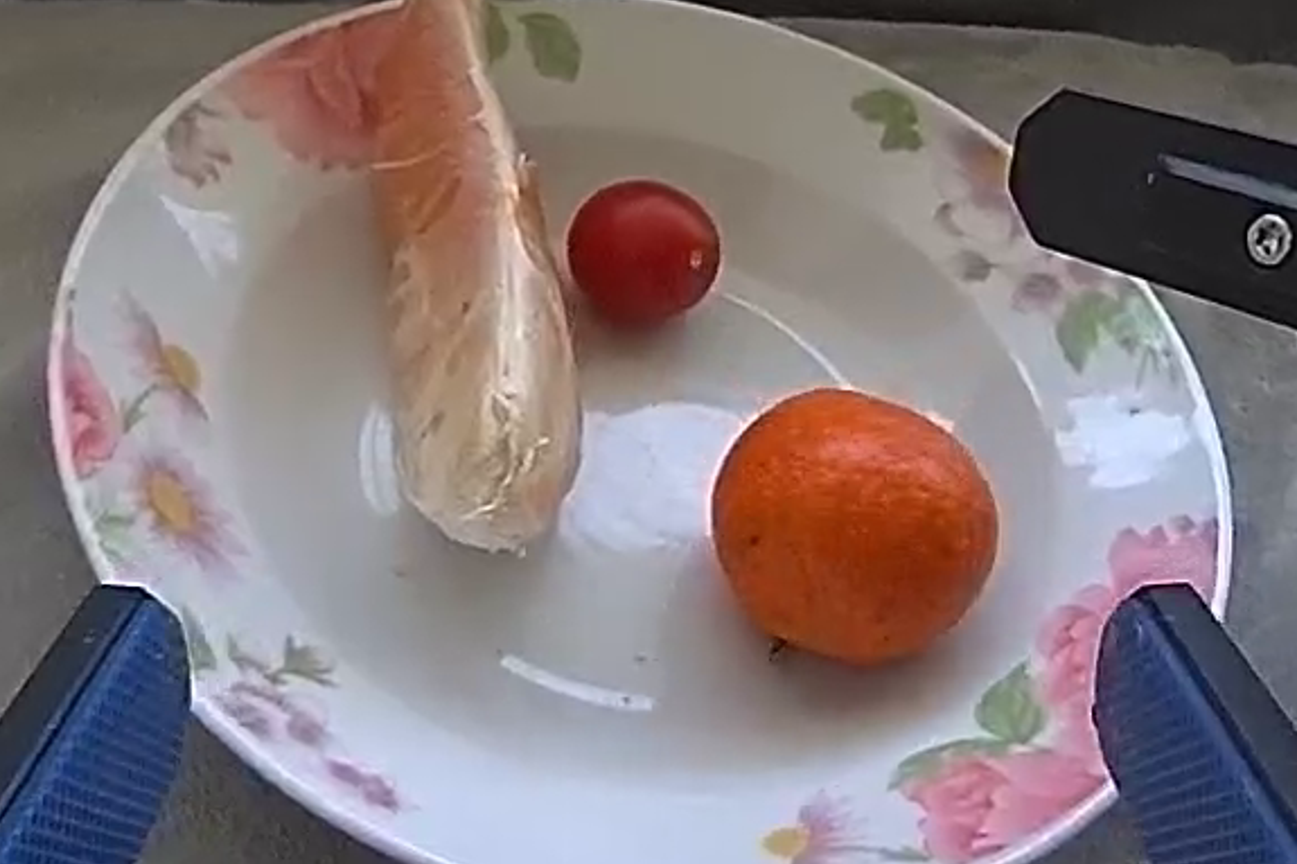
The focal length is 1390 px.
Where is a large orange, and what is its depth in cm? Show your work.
Position in the image: (851, 517)
Edges: (715, 482), (989, 573)
Apparent size = sqrt((989 - 715)^2 + (573 - 482)^2) = 289 px
Physical size: about 4.0 cm
Depth = focal length * physical size / apparent size = 1390 * 4.0 / 289 = 19.2 cm
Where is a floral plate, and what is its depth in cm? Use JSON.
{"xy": [562, 729], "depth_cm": 17.6}
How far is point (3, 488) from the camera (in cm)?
19.1
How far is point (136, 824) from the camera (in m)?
0.10
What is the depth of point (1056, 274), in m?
0.24
